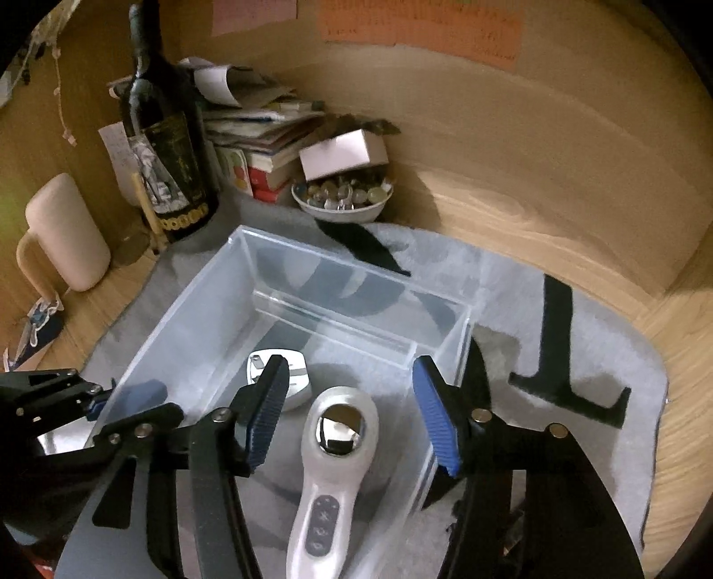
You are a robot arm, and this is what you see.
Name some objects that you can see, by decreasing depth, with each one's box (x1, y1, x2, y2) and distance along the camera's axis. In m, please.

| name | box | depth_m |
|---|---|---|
| white bowl | [292, 192, 393, 223] | 0.259 |
| small white box | [299, 129, 388, 181] | 0.223 |
| clear plastic box | [95, 227, 471, 579] | 0.200 |
| dark glass wine bottle | [125, 0, 217, 241] | 0.159 |
| small white plastic case | [246, 349, 311, 412] | 0.153 |
| white handheld beauty device | [287, 386, 378, 579] | 0.132 |

